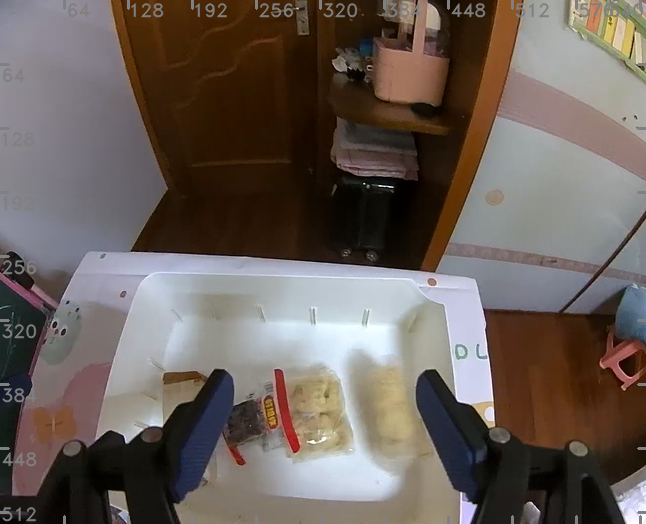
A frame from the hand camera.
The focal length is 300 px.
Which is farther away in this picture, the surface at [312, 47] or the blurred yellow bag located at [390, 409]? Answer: The surface at [312, 47]
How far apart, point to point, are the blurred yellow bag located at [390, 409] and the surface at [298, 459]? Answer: Around 10.3 centimeters
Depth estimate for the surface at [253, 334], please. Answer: Around 33.7 centimeters
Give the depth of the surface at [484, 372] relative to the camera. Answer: Around 30.2 centimeters
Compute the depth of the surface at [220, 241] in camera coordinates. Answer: Around 132.3 centimeters
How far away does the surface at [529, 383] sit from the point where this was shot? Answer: Around 89.4 centimeters
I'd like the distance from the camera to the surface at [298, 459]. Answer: Around 24.3 centimeters
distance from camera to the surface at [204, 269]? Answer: Around 40.0 centimeters
